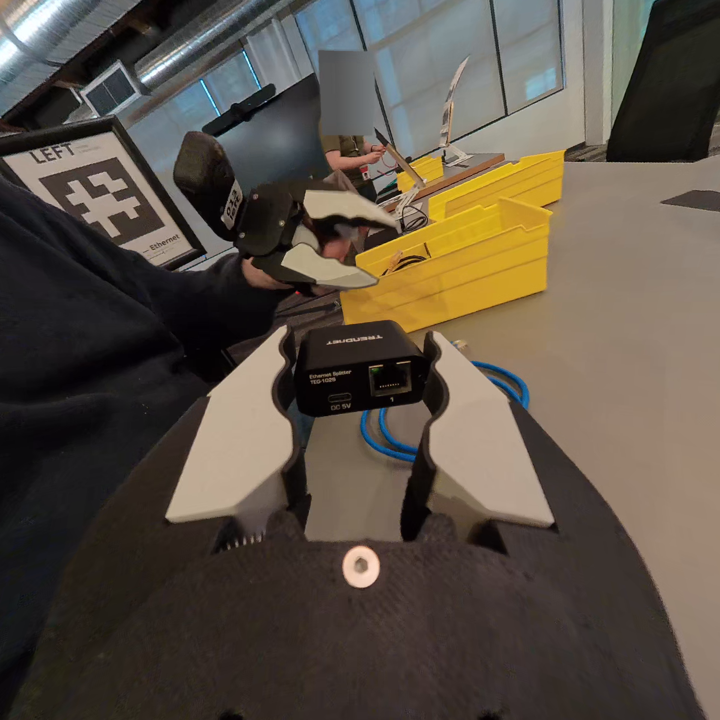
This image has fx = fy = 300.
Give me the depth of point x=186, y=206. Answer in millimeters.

~4634 millimeters

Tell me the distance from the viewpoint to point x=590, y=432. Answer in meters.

~0.234 meters

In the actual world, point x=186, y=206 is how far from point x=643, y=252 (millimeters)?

~5657 millimeters

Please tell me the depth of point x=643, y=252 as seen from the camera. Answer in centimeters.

~40.2 centimeters

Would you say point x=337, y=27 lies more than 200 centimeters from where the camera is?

yes

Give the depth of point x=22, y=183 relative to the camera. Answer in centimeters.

~56.9 centimeters

